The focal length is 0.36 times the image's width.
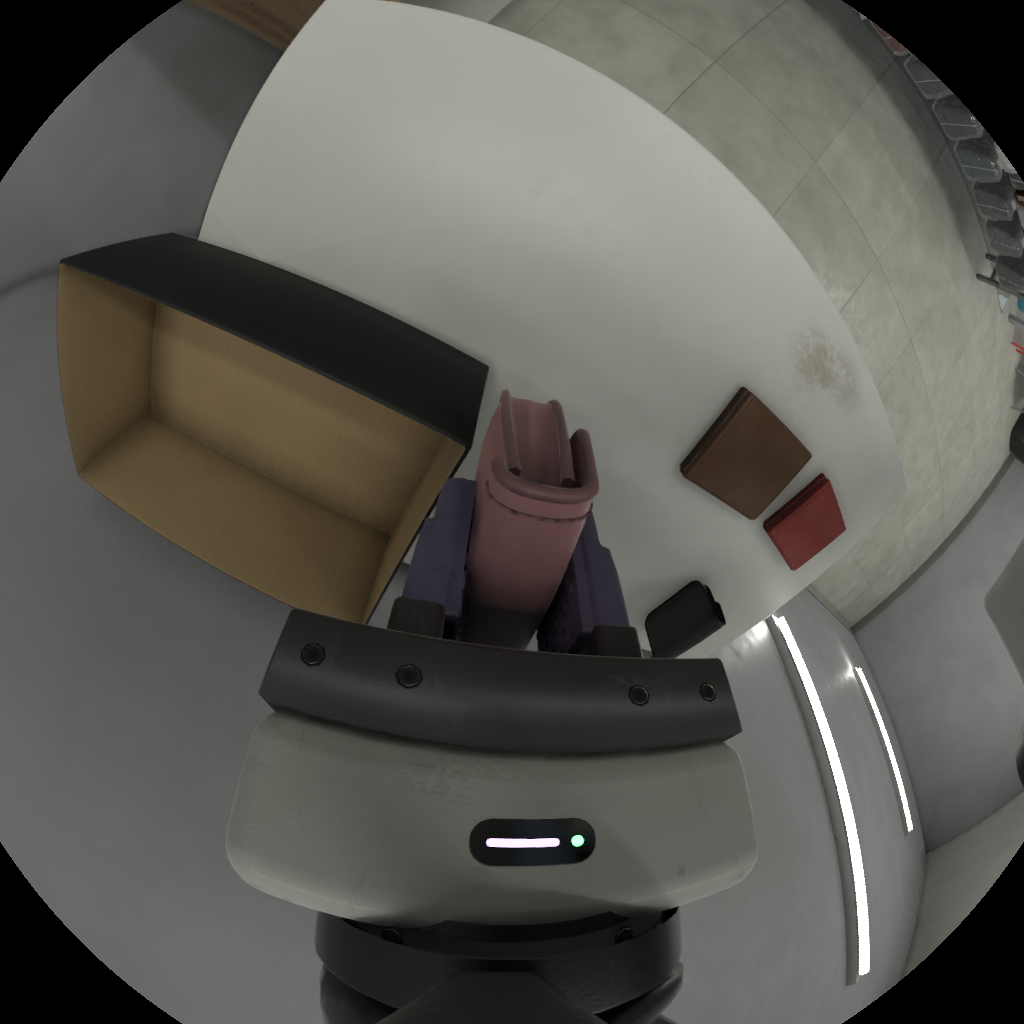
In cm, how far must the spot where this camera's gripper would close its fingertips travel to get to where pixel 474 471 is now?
17.5

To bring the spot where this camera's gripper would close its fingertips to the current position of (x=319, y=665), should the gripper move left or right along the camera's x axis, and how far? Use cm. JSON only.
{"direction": "left", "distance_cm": 3.2}

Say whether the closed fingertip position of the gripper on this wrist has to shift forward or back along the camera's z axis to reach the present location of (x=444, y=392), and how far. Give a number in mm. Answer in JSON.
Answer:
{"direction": "forward", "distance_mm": 43}

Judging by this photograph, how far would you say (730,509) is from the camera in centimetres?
32.1

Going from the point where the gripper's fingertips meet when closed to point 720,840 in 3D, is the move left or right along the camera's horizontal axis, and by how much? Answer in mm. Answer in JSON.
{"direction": "right", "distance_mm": 38}

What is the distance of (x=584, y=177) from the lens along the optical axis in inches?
6.16

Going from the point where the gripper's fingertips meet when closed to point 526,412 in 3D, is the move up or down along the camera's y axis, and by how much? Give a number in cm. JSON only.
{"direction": "up", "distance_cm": 3.7}

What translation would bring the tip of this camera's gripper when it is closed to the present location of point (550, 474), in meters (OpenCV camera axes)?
(0.011, -0.016, -0.041)

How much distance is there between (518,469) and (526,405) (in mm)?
43

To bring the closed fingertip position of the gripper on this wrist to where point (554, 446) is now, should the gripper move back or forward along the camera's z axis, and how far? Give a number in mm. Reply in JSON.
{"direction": "back", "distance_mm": 33}

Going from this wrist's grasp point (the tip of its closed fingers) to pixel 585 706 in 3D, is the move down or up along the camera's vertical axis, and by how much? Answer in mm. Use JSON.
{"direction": "down", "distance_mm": 29}

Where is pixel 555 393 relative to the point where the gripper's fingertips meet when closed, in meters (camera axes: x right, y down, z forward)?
(0.033, -0.092, 0.124)

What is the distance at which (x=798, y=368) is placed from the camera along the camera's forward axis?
0.23m

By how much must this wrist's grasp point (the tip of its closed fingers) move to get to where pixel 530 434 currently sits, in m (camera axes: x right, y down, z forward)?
(0.006, -0.028, -0.029)

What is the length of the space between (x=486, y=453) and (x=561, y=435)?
24 millimetres

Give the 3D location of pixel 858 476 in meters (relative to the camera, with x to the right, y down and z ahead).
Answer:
(0.399, -0.041, 0.287)

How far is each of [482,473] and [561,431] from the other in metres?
0.03

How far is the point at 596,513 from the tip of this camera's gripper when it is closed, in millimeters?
210

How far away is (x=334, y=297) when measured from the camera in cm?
19.1

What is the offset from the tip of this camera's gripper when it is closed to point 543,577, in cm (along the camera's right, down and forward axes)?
(0.9, 0.9, -4.6)
